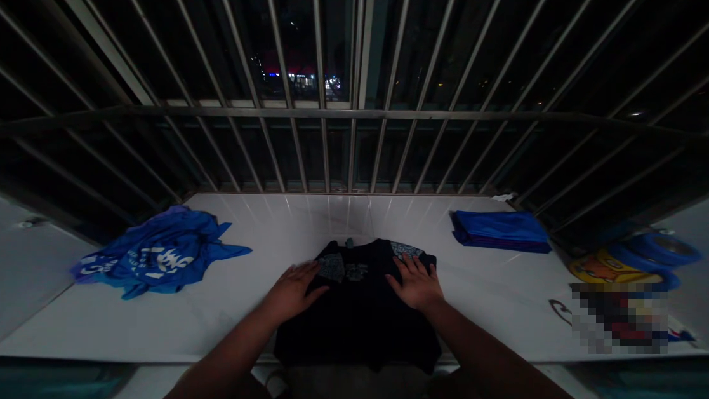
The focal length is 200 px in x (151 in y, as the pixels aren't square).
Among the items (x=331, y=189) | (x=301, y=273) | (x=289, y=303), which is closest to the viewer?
(x=289, y=303)

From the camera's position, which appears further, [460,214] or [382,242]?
[460,214]

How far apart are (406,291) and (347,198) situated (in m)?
0.59

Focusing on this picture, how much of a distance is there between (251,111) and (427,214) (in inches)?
37.28

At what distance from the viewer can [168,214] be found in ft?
2.29

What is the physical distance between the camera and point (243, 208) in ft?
3.31

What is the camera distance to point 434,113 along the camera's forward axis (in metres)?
0.64

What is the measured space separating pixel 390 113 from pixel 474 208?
690mm

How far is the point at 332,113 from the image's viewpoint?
2.014 feet

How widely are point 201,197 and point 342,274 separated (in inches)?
33.98

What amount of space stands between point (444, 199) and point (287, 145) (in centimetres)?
80.8

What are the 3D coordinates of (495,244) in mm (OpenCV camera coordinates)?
(455, 191, 649)

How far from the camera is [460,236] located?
68.1 cm

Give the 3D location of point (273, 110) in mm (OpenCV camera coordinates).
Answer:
(-249, -361, 603)

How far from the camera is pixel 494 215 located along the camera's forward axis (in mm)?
727

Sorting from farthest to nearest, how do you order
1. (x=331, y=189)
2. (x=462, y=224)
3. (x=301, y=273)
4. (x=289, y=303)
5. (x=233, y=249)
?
(x=331, y=189) > (x=462, y=224) > (x=233, y=249) > (x=301, y=273) > (x=289, y=303)

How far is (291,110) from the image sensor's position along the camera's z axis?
0.60m

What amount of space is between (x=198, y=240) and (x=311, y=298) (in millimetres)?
422

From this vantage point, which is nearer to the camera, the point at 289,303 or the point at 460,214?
the point at 289,303

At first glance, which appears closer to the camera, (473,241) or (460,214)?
(473,241)

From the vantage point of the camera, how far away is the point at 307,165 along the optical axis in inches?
37.40

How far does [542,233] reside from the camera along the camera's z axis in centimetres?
67.0

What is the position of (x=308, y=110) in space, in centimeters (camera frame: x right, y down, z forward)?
(-14.0, -35.3, 59.9)
